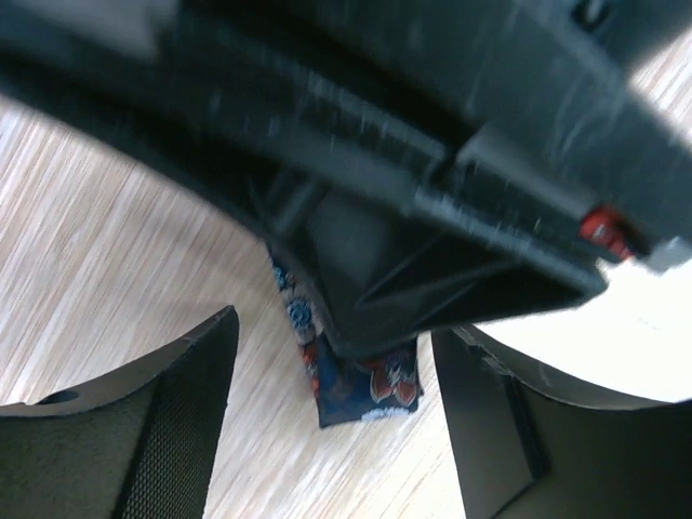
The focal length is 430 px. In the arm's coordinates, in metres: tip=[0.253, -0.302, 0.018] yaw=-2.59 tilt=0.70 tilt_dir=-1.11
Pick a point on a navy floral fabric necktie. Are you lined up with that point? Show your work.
Navy floral fabric necktie: pixel (375, 388)
Where the gripper would land if lowered straight down: (337, 313)
Gap right in the image ≈ 0.012 m
Gap up in the image ≈ -0.021 m
Image right, in the arm's axes = (cos(yaw), sin(yaw)) = (cos(-2.59), sin(-2.59)) = (-0.852, -0.524)
Image up, in the arm's axes = (-sin(yaw), cos(yaw)) = (0.524, -0.852)
Move = gap right * image right + gap up * image up = 0.012 * (-0.852, -0.524) + (-0.021) * (0.524, -0.852) = (-0.021, 0.012) m
New position = tip + move = (0.253, -0.302) + (-0.021, 0.012) = (0.232, -0.290) m
Length of the move = sqrt((-0.021)^2 + 0.012^2) = 0.024 m
Lined up (within 0.02 m)? 0.024 >= 0.02, so no
